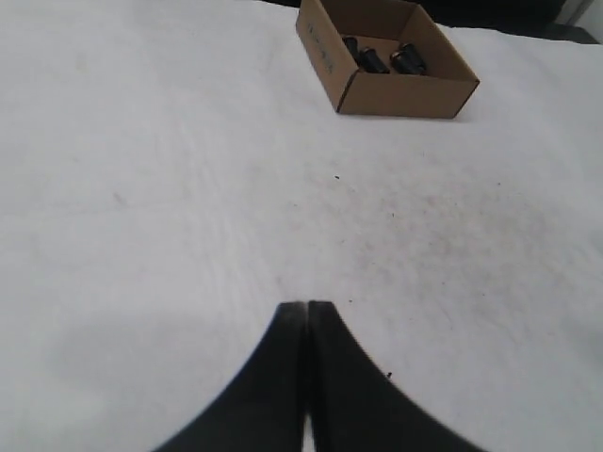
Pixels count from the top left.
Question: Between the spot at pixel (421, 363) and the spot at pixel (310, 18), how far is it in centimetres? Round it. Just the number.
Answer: 36

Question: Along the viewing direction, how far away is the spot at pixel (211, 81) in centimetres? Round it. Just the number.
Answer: 42

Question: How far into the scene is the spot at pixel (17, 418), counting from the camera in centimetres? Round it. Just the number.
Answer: 22

